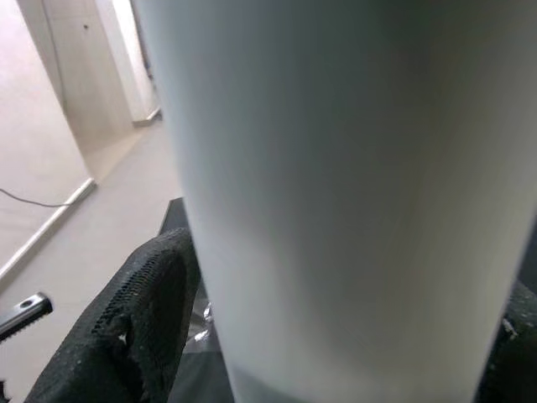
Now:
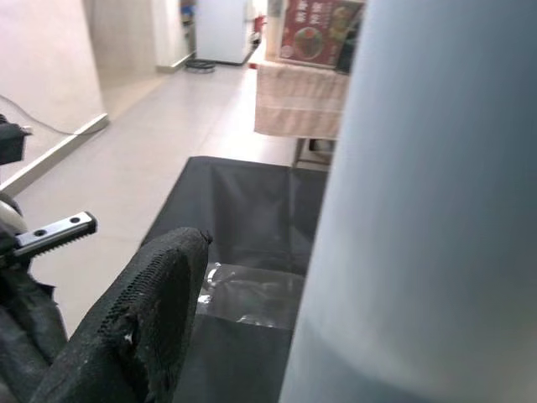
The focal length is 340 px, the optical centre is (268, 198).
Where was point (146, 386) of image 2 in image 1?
on the gripper
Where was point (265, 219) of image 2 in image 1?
hidden
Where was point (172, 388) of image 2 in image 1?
on the gripper
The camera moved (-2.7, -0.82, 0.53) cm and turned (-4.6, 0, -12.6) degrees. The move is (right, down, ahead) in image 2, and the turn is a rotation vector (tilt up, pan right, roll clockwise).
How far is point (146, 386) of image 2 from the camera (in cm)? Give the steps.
Same point in image 1: it moves with the camera, so can't triangulate
Estimated depth ≈ 6.3 cm
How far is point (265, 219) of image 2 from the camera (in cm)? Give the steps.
Same point in image 1: hidden, so can't triangulate
Estimated depth ≈ 47.1 cm
